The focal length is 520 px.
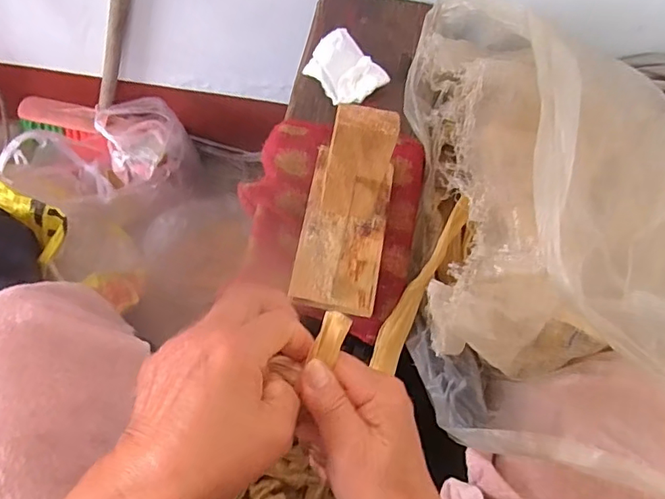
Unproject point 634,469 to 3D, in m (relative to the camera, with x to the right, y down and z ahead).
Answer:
(0.206, 0.150, 0.356)

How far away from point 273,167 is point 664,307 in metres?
0.334

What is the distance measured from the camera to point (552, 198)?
0.367 meters

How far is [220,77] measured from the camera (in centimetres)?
77.4

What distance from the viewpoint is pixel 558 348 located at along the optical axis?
1.486 feet

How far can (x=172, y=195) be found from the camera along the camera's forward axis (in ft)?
2.688

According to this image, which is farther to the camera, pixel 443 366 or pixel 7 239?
pixel 7 239

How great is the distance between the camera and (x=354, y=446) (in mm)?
262

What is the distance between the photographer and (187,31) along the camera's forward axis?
0.699m

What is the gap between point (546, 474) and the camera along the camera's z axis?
1.327 ft

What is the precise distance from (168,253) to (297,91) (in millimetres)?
403

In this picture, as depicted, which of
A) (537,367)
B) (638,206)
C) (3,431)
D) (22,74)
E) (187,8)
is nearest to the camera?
(3,431)

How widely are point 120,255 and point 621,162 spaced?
0.710 meters

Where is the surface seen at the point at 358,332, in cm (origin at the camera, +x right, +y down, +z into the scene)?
(2.4, 7.5, 47.2)

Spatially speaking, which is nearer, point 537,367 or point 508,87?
point 508,87

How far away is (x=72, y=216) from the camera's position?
84.2cm

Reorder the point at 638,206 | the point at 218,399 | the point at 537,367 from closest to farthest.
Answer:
the point at 218,399
the point at 638,206
the point at 537,367

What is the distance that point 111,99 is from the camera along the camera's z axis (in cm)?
80.5

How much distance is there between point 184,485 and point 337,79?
0.407 meters

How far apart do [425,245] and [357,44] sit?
8.69 inches

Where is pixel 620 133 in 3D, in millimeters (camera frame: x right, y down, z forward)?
(247, -100, 447)

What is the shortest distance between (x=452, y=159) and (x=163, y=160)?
18.97 inches

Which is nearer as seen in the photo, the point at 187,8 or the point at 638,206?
the point at 638,206
